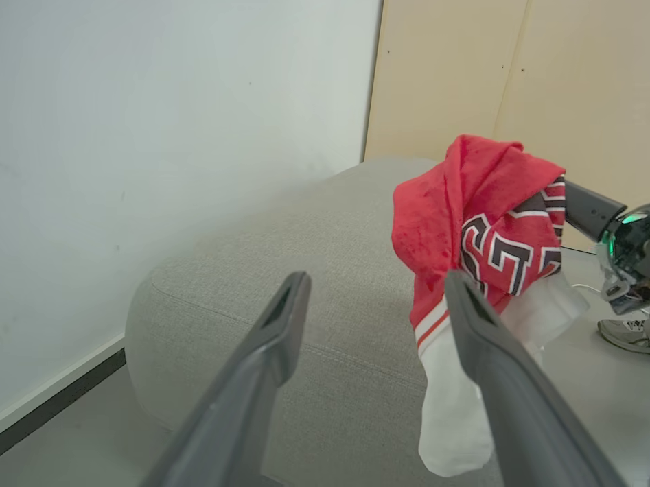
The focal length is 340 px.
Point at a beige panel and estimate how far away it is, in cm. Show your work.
Location: (450, 69)
Edge pixels: (375, 67), (506, 83)
Apparent span = sqrt((506 - 375)^2 + (83 - 67)^2) = 132 px
Physical span ≈ 52.2 cm
Distance = focal length * physical span / apparent span = 340 * 52.2 / 132 = 134.5 cm
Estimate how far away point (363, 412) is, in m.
0.35
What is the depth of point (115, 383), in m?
0.65
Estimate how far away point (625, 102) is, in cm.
119.5
